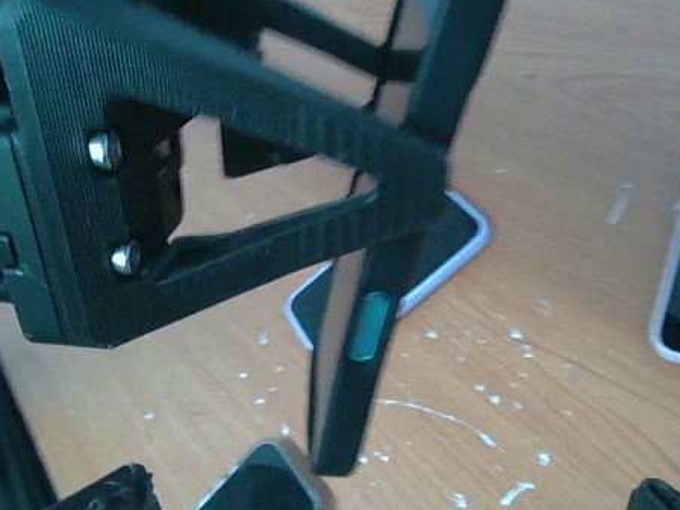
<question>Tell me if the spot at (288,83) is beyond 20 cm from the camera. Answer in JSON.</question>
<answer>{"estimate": false}</answer>
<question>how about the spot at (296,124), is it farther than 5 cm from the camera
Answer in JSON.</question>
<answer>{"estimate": true}</answer>
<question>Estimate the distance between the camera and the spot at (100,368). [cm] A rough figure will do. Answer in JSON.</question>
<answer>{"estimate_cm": 54}</answer>
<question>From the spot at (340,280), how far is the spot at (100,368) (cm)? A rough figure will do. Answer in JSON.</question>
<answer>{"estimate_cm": 44}</answer>
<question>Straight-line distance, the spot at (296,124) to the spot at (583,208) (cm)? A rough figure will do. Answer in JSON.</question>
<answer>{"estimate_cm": 32}</answer>
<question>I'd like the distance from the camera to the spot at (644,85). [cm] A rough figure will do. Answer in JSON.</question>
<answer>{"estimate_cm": 41}</answer>
